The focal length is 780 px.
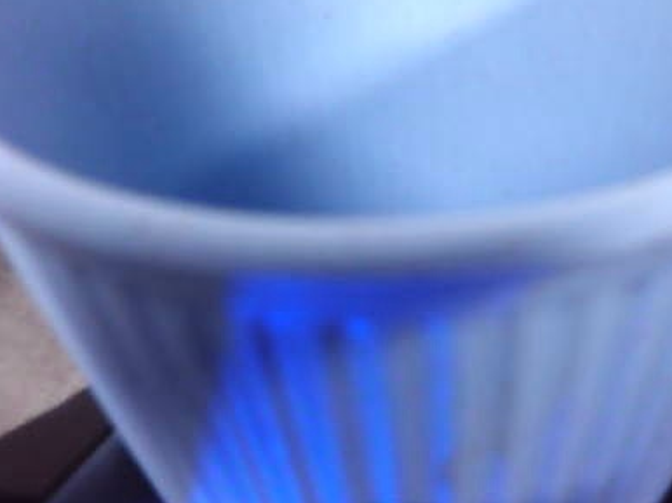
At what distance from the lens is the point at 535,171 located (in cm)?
11.0

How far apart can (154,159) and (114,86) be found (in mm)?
12

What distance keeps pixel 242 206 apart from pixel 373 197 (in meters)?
0.020

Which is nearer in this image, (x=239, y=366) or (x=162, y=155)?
(x=239, y=366)

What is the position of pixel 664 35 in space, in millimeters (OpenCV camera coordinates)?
(38, -25, 86)

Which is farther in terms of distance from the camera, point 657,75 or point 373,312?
point 657,75

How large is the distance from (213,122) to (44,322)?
28.1 cm

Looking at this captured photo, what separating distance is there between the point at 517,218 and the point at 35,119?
55 mm

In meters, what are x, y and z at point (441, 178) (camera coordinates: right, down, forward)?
(0.016, -0.011, 0.118)

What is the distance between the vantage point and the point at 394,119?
11.3cm

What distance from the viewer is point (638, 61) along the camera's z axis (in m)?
0.090

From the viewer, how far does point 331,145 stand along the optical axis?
0.379 feet

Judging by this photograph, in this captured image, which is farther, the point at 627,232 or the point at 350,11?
the point at 350,11

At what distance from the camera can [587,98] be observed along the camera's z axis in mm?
98

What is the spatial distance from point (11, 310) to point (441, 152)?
29.5 cm

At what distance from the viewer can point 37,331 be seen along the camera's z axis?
0.358 meters

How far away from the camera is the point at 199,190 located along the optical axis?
109mm

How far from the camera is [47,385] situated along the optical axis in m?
0.346

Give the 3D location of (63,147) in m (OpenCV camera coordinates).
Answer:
(-0.028, -0.011, 0.086)

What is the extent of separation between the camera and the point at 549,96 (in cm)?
10.2

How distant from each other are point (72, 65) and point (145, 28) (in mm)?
11
